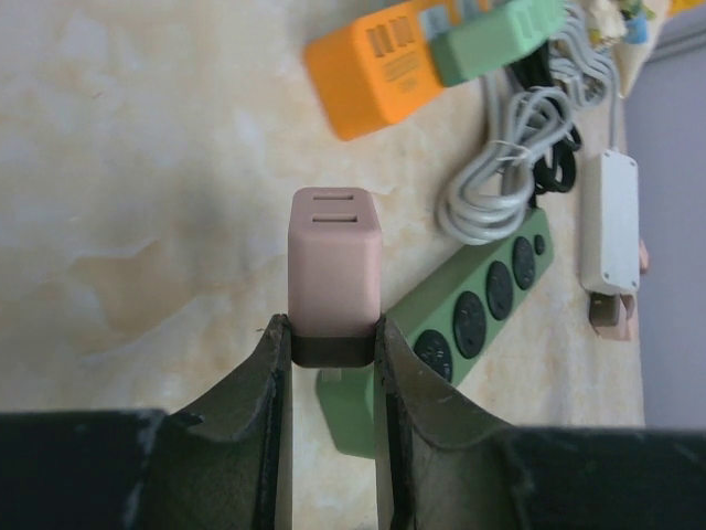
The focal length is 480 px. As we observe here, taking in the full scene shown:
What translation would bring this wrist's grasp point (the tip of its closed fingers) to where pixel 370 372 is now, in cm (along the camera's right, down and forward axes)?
(1.2, 2.5, 4.9)

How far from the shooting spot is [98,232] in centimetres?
14.5

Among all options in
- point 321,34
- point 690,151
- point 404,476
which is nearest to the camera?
point 404,476

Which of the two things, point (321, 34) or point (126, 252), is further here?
point (321, 34)

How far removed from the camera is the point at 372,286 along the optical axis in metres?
0.13

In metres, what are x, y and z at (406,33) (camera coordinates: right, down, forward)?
(0.026, -0.113, 0.233)

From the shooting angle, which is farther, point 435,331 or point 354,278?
point 435,331

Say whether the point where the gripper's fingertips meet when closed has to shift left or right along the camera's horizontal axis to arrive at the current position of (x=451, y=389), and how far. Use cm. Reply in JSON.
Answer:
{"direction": "right", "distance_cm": 2.4}

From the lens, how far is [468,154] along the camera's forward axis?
342 mm

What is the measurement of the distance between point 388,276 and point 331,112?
9.0 cm

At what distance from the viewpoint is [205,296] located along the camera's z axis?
6.77 inches

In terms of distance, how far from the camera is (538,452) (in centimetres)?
3.6

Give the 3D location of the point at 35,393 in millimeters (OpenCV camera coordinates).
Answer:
(-88, 36, 128)

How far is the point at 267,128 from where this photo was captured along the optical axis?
0.20 meters

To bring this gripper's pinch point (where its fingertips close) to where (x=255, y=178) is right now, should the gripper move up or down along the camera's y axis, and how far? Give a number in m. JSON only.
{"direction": "up", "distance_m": 0.055}

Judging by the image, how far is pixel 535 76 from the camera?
1.312 ft

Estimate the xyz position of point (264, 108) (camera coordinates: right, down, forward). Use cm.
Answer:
(-3.8, -6.6, 20.0)

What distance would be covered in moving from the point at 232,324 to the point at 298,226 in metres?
0.07

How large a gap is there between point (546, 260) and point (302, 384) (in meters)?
0.24

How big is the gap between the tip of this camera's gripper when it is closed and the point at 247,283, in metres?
0.05

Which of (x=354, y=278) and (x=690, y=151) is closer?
(x=354, y=278)

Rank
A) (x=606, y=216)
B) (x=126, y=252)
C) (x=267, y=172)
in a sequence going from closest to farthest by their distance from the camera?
(x=126, y=252) < (x=267, y=172) < (x=606, y=216)

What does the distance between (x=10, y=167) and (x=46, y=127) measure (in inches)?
0.64

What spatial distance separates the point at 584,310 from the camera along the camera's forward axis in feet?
1.72

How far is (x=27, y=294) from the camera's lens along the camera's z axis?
0.13 metres

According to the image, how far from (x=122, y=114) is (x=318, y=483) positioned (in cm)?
16.6

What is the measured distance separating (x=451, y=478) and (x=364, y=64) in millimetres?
190
